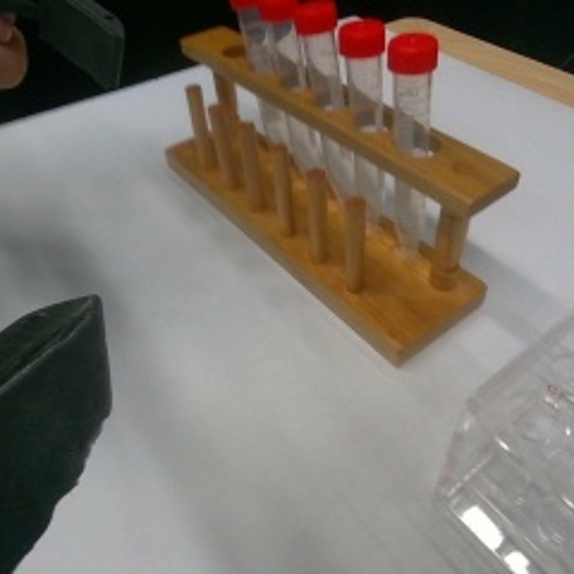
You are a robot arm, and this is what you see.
> So the gripper opens to 0.05 metres. Is the red cap near (412, 46) too wide for it? (yes/no)
No
> Assuming the light wooden test-tube rack near (398, 295) stays put, should the red cap near (412, 46) be carried down or up in the picture to reach it?
Down
> Right or left: which way would the light wooden test-tube rack near (398, 295) need to move to be horizontally centred in the frame?
Left
